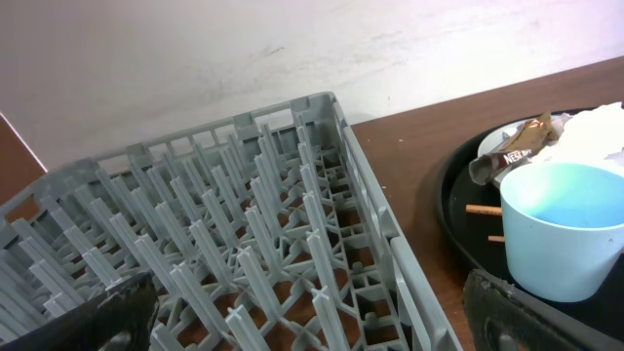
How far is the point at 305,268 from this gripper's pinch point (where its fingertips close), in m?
0.22

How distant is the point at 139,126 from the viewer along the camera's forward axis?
608 millimetres

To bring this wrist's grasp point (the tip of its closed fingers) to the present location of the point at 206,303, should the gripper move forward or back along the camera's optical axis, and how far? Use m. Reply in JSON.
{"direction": "forward", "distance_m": 0.160}

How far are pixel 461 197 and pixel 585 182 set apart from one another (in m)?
0.13

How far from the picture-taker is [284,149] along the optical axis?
1.781 ft

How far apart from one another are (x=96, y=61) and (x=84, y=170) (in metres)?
0.19

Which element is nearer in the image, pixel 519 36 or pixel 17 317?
pixel 17 317

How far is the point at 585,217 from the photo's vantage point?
0.23 metres

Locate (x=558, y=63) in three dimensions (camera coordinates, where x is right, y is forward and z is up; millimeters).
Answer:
(452, 578, 207)

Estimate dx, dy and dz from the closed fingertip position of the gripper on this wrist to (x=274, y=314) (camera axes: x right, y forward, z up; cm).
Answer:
(-3.2, 17.6, -8.5)

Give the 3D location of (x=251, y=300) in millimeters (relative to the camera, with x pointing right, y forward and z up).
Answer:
(-59, 298, -118)

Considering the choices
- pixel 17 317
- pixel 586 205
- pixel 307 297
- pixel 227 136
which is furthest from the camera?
pixel 227 136

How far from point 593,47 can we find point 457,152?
413 mm

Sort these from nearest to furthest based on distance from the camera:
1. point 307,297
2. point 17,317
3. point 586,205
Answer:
point 586,205 < point 307,297 < point 17,317

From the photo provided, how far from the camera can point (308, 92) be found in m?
0.59

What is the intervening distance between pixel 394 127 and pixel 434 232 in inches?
10.98

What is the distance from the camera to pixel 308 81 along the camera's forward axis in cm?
57.9

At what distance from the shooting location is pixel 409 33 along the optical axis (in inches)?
21.38

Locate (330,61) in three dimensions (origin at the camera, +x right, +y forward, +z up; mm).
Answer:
(30, 562, 203)

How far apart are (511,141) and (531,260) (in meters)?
0.21

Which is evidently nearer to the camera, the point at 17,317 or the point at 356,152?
the point at 356,152

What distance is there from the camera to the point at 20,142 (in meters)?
0.60

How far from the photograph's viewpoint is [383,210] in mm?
221

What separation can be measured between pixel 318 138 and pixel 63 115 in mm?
485

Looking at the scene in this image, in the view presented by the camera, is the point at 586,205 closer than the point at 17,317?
Yes

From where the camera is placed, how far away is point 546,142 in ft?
1.15

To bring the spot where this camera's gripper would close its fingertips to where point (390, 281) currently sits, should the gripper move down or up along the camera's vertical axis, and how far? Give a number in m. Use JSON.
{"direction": "down", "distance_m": 0.051}
